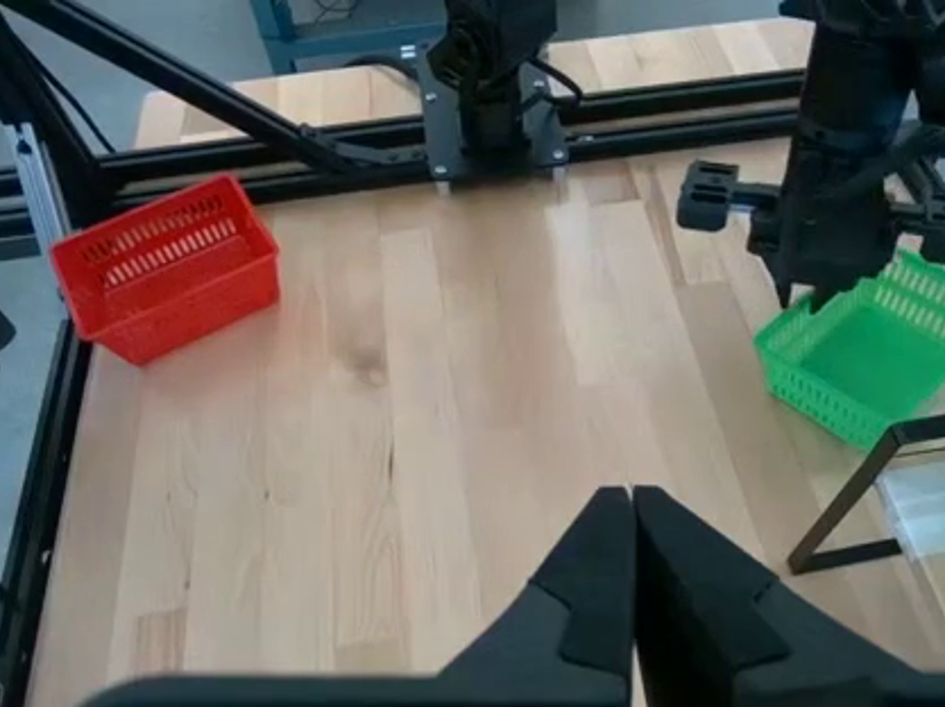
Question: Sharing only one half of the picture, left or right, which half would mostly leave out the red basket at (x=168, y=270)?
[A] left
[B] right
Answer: B

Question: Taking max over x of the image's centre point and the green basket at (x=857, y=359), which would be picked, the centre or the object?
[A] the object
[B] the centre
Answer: A

